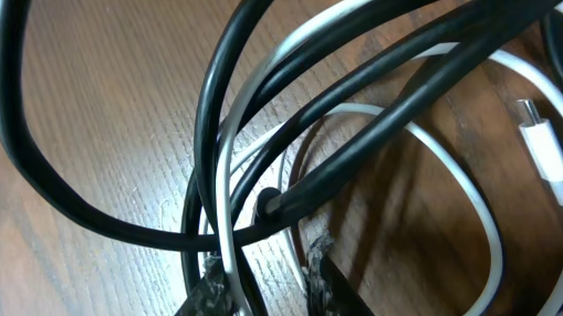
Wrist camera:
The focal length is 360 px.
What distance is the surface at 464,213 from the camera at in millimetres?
115 millimeters
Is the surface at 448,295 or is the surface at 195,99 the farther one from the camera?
The surface at 195,99
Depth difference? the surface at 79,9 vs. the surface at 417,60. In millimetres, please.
65 millimeters
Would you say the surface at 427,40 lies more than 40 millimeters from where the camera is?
Yep
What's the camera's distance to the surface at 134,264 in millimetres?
169 millimeters
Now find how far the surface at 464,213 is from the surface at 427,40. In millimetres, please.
62 millimeters
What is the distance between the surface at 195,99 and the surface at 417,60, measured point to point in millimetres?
90 millimeters
